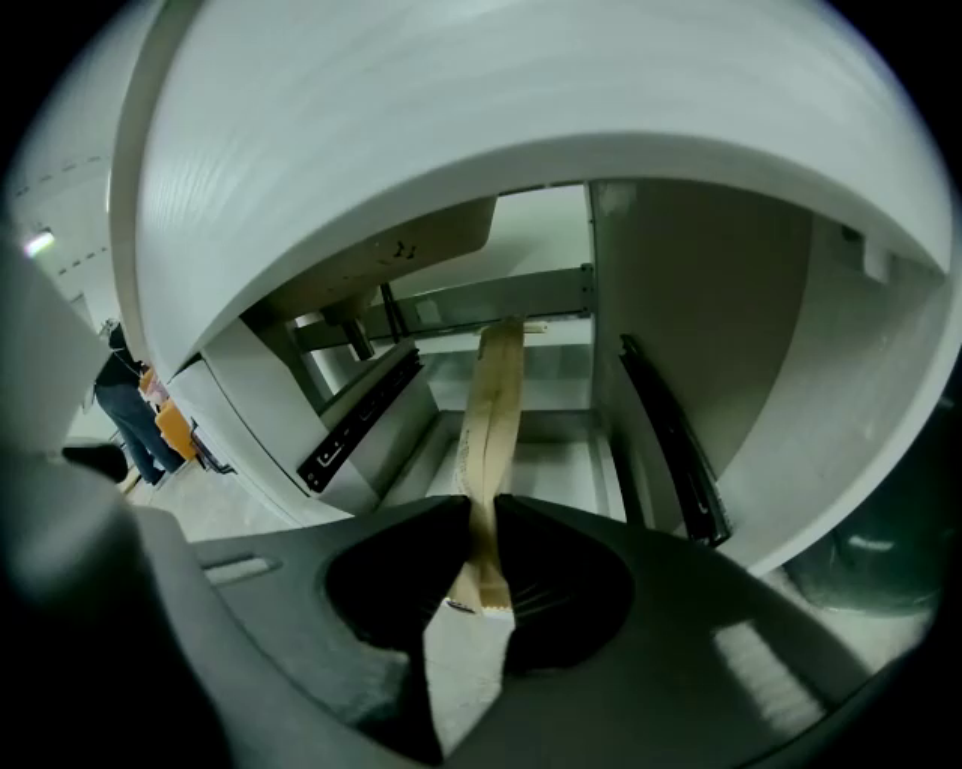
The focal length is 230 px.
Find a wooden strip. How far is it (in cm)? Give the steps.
Location: (493, 406)
Endpoints: (457, 464), (508, 467)
Span in the image = √((508 - 457)² + (467 - 464)²) = 51 px
Real span ≈ 2.6 cm
Depth = focal length × real span / span in the image = 230 × 2.6 / 51 = 11.7 cm
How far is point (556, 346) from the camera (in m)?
0.497
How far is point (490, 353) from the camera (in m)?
0.144
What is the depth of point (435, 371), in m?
0.600
